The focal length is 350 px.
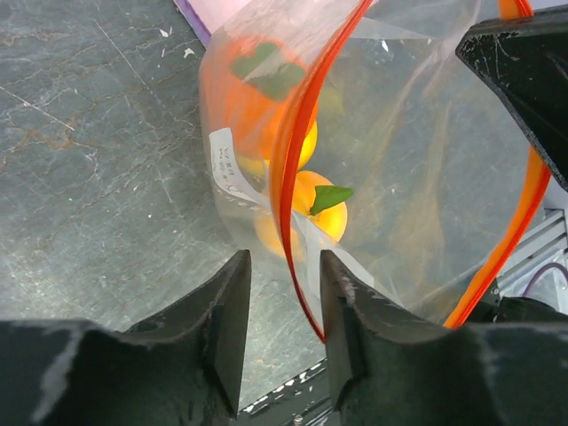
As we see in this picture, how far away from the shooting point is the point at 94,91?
11.25 inches

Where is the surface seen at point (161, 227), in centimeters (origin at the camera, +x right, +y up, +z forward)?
(-11.6, -1.4, 31.3)

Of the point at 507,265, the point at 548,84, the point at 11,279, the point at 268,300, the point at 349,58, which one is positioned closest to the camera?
the point at 548,84

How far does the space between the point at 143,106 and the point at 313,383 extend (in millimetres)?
338

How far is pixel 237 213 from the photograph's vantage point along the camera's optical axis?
342 millimetres

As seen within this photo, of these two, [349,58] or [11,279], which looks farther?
[349,58]

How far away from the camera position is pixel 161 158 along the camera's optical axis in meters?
0.311

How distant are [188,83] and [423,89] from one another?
0.981 feet

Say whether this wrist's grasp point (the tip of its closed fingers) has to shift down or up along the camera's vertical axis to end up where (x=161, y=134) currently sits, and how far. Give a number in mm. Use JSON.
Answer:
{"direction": "up", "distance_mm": 89}

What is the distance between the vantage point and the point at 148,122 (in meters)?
0.305

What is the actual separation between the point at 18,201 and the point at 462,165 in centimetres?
50.8

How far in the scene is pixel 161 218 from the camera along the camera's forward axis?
0.313 metres

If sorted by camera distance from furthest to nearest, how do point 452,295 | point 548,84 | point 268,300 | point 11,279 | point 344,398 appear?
point 452,295
point 268,300
point 11,279
point 548,84
point 344,398

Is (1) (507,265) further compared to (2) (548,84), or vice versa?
(1) (507,265)

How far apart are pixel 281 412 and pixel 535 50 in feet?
1.259

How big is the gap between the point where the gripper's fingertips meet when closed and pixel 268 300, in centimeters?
22.6

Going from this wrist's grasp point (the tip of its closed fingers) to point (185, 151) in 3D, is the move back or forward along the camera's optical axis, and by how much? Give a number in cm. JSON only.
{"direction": "forward", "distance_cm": 17.1}

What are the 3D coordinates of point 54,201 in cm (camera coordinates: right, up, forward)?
(-18.9, 0.9, 27.6)

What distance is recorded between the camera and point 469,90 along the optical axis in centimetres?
48.4

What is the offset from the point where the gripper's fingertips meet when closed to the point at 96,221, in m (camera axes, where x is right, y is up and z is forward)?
(-0.161, 0.012, 0.141)

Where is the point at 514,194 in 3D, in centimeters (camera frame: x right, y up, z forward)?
(35.4, 2.8, 54.0)

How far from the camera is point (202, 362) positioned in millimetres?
66

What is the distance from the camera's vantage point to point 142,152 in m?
0.304

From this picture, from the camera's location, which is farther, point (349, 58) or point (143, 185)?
point (349, 58)

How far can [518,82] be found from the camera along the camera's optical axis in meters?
0.135

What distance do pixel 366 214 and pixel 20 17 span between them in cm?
36.6

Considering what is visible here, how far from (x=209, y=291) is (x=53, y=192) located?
247mm
